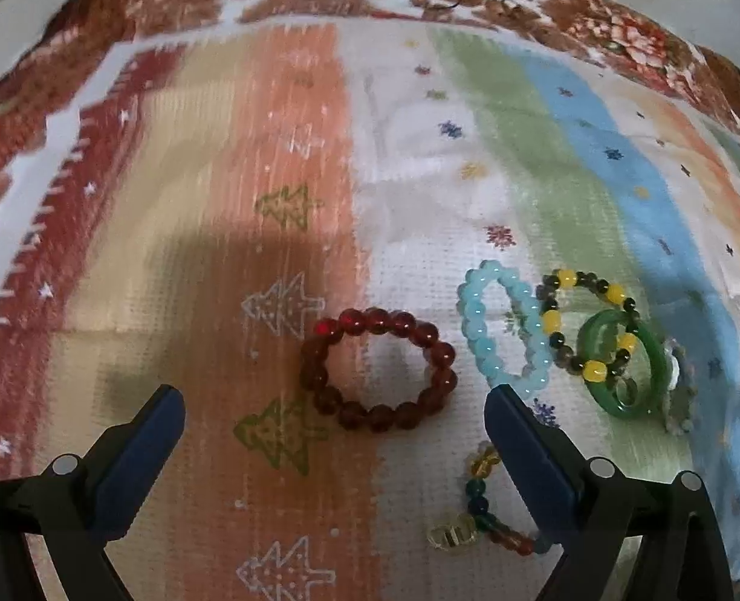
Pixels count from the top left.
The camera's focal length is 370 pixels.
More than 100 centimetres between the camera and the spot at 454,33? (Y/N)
N
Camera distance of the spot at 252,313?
Estimated at 18.8 centimetres.
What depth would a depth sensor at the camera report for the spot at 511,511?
Looks like 15.1 centimetres.
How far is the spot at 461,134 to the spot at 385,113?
Somewhere around 6.6 centimetres.
